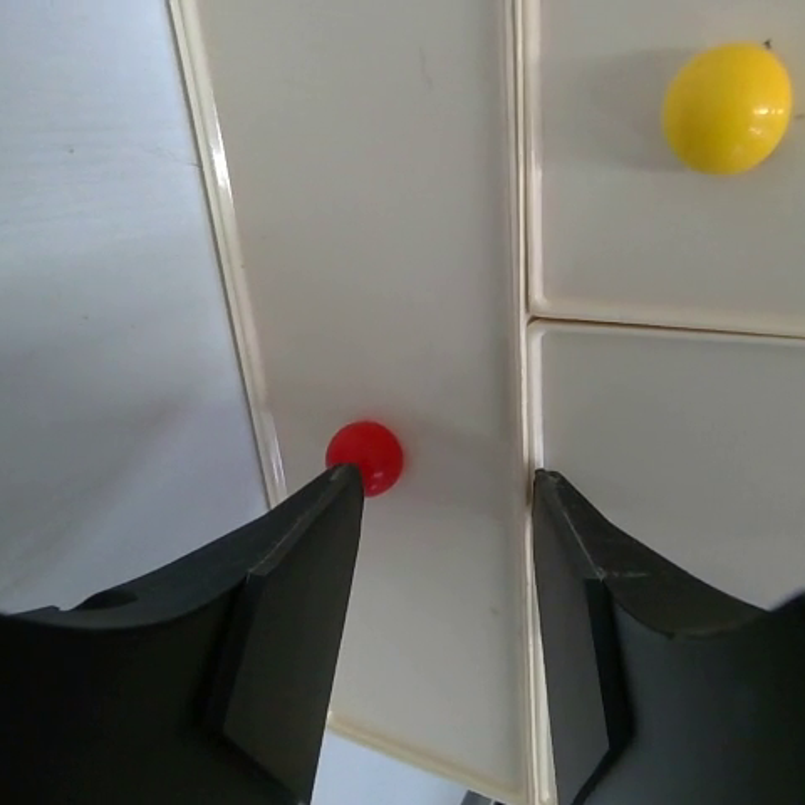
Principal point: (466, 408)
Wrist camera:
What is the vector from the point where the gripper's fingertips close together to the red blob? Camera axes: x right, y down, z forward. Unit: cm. (-1.8, -0.8, 1.2)
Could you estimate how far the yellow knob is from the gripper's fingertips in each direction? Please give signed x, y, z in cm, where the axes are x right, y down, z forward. (4.7, -6.5, -4.8)
